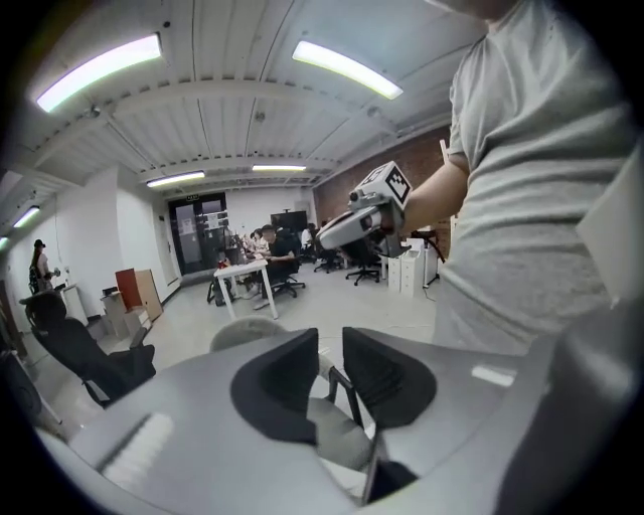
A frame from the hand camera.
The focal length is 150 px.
Between pixel <198, 286> and pixel <416, 160>, the object deeper in the scene is pixel <198, 286>.
Seen from the camera, pixel <353, 289> lies at a depth of 2.49 m.
In camera coordinates, pixel <372, 284> has a depth of 2.57 m.
Between pixel <282, 148> and pixel <405, 125>, the object deeper in the scene is pixel <282, 148>.
Pixel <282, 148> and pixel <425, 157> sit about 2.88 m from each other.
The range from the camera to pixel <425, 157> is 2.06 m.
